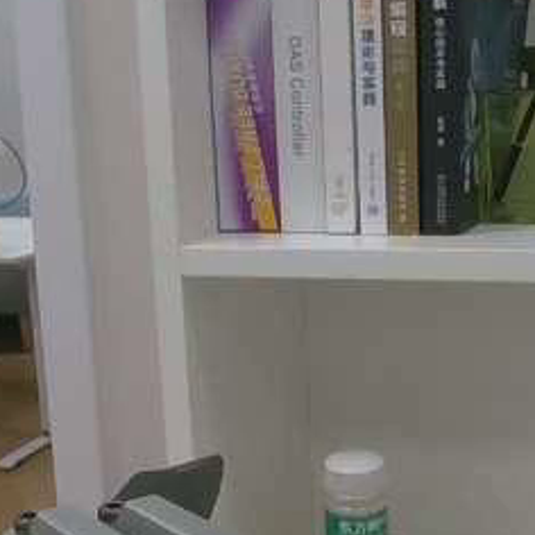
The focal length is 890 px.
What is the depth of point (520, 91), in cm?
59.0
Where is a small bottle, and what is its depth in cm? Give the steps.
Location: (354, 477)
Endpoints: (325, 499), (386, 499)
Apparent size = 386 - 325 = 61 px
Real size ≈ 3.9 cm
Distance from the camera = focal length · real size / apparent size = 890 · 3.9 / 61 = 56.9 cm
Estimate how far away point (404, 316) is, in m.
0.761
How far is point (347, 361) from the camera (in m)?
0.779
